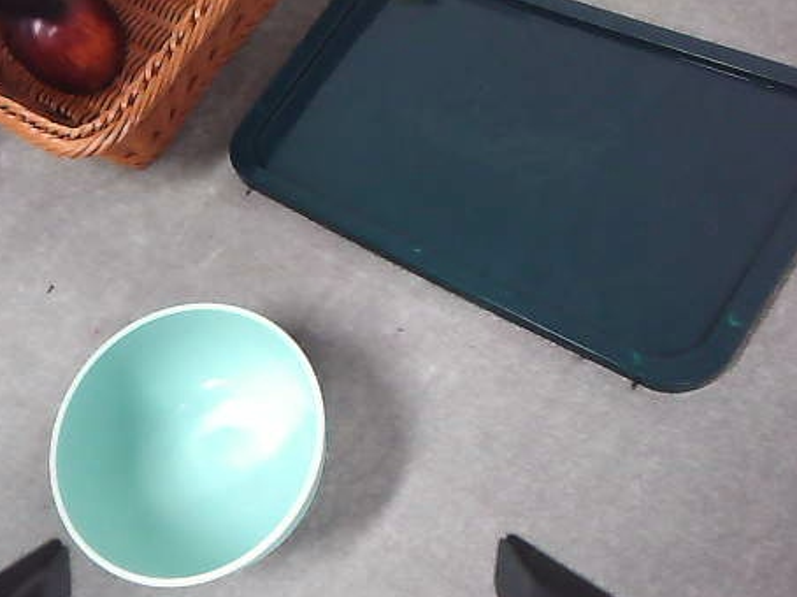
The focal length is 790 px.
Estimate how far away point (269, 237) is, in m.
0.41
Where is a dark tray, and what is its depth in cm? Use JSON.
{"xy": [610, 178], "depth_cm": 36.6}
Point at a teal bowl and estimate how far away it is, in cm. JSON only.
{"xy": [188, 429], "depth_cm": 38.1}
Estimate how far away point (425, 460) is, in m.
0.35
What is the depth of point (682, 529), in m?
0.31
